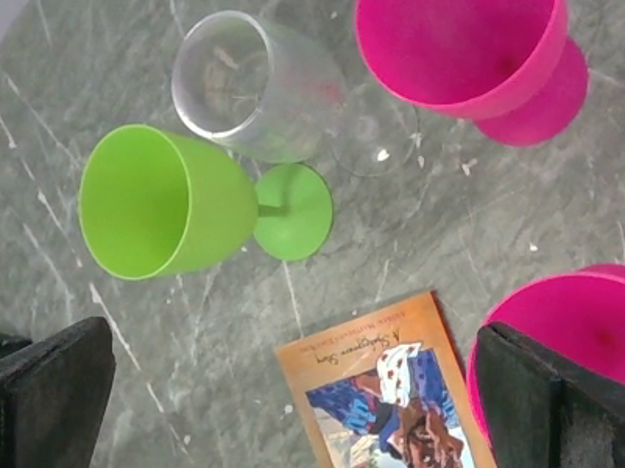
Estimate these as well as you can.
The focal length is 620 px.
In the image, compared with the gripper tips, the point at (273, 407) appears lower.
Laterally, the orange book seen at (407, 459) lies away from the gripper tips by 6.6 cm to the right.
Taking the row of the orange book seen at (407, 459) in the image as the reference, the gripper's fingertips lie above it.
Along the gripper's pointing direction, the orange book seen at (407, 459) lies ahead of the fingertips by 8.2 cm.
